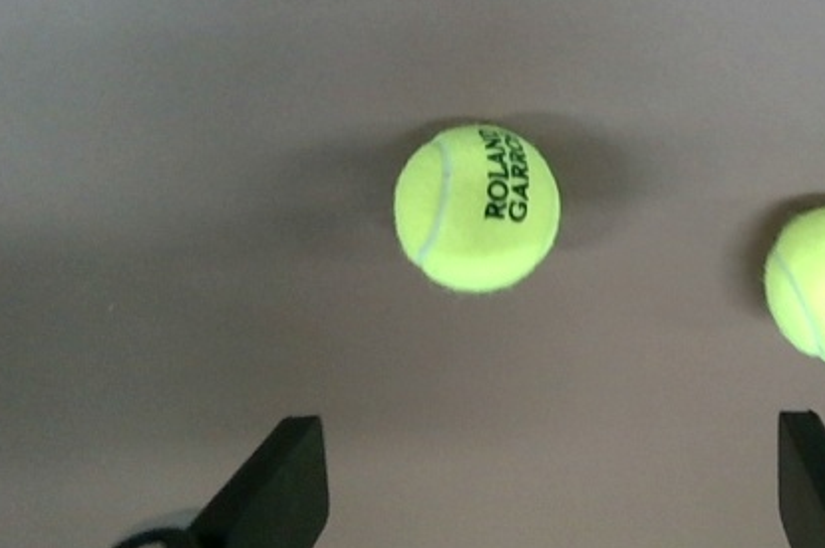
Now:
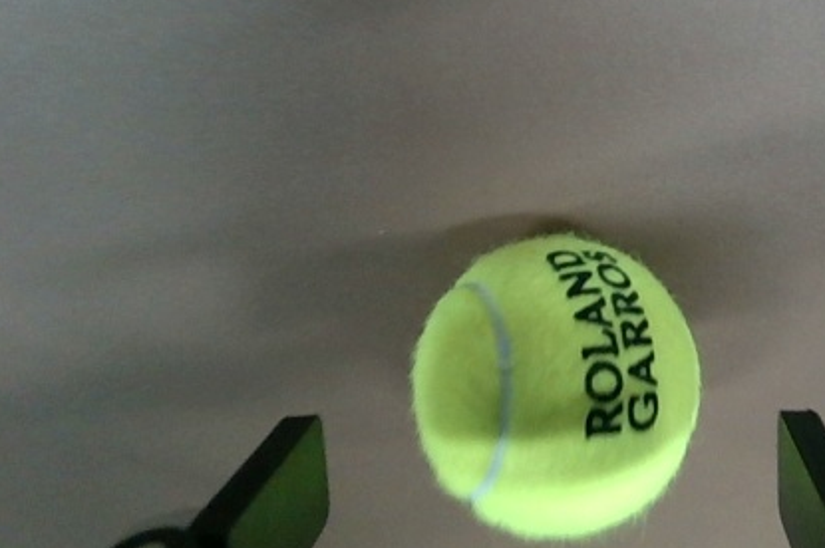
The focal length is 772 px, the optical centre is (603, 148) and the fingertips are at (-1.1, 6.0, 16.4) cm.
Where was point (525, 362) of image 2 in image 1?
[457, 176]
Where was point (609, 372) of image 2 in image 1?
[501, 186]
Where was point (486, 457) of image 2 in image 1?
[431, 225]
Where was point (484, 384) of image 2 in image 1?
[433, 187]
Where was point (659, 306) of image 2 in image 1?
[536, 163]
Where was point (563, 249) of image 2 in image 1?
[488, 129]
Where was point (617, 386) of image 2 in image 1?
[504, 194]
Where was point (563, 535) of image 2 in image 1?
[470, 288]
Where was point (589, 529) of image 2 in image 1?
[484, 280]
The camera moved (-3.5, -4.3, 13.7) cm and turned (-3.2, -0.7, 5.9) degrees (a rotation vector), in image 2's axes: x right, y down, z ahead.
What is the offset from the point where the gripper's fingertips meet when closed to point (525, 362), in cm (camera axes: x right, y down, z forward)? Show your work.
Same point in image 1: (457, 176)
Lens distortion: small
Corrected for the turn = (457, 176) rotated by (3.2, 0.7, -5.9) degrees = (468, 147)
Disparity in y = 147 - 362 = -215 px
Pixels from centre = 147 - 148 = -1 px
Depth = (focal length * move down - pixels from centre * move ahead) / disparity = (772 * (-4.3) - (-1) * 13.7) / (-215) = (-3319.6 - (-13.7)) / (-215) = -3305.9 / (-215) = 15.4 cm
Right of the camera = (x - centre x) * depth / focal length = (525 - 603) * 15.4 / 772 = -1.6 cm
Down from the camera = (y - centre y) * depth / focal length = (362 - 148) * 15.4 / 772 = 4.3 cm
From the fingertips = (right, down, depth) - fingertips = (-1.6, 4.3, 15.4) - (-1.1, 6.0, 16.4) = (-0.5, -1.7, -1.0) cm
Between the fingers? maybe
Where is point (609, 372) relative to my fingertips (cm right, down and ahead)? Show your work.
Same point in image 1: (501, 186)
Lens distortion: small
Corrected for the turn = (501, 186) rotated by (3.2, 0.7, -5.9) degrees = (513, 153)
Disparity in y = 153 - 372 = -219 px
Pixels from centre = 153 - 148 = 5 px
Depth = (focal length * move down - pixels from centre * move ahead) / disparity = (772 * (-4.3) - 5 * 13.7) / (-219) = (-3319.6 - 68.5) / (-219) = -3388.1 / (-219) = 15.5 cm
Right of the camera = (x - centre x) * depth / focal length = (609 - 603) * 15.5 / 772 = 0.1 cm
Down from the camera = (y - centre y) * depth / focal length = (372 - 148) * 15.5 / 772 = 4.5 cm
From the fingertips = (right, down, depth) - fingertips = (0.1, 4.5, 15.5) - (-1.1, 6.0, 16.4) = (1.2, -1.5, -0.9) cm
Between the fingers? maybe
